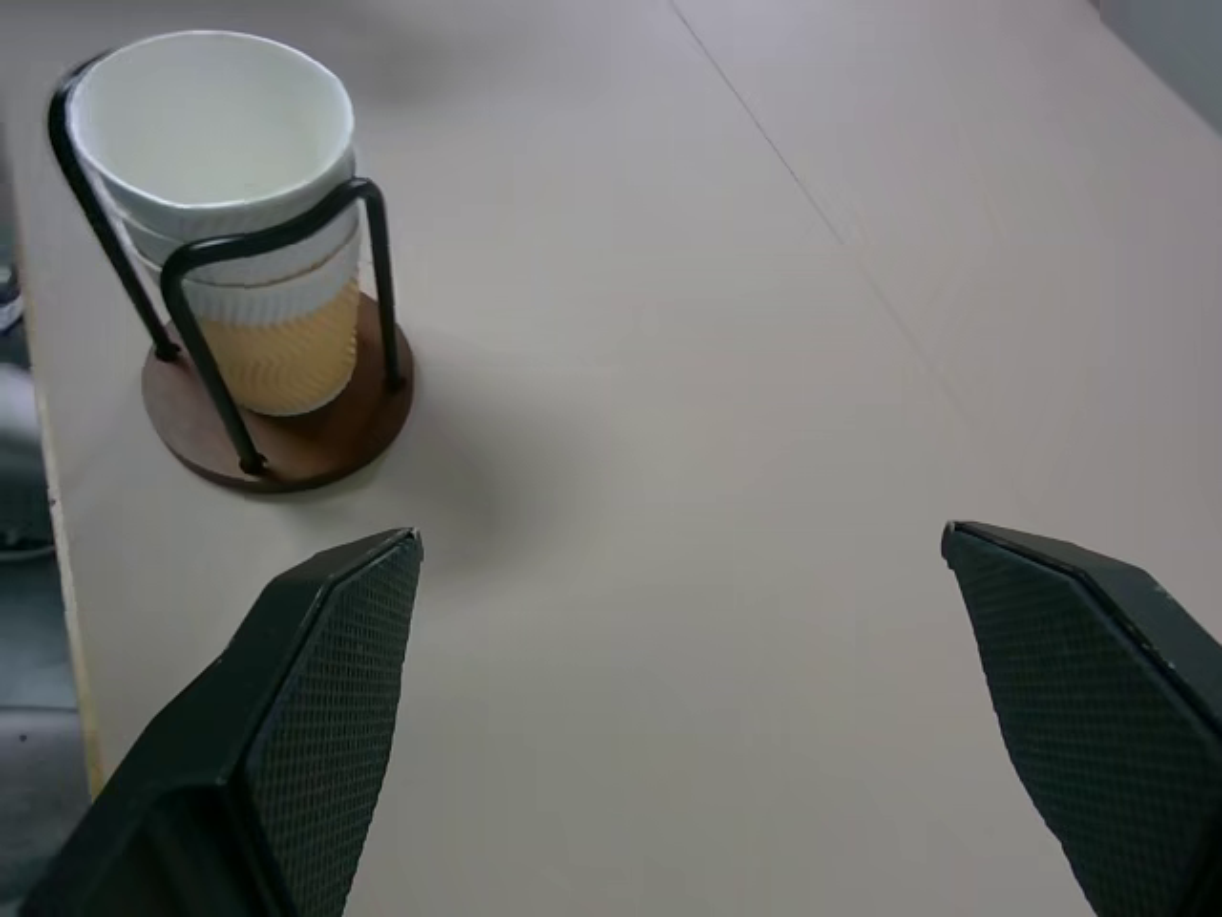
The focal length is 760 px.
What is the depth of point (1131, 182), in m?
0.519
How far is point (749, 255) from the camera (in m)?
0.405
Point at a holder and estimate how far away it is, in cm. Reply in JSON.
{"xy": [312, 449], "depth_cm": 29.5}
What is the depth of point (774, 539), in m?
0.330
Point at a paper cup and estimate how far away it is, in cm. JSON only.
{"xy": [210, 132], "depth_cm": 22.1}
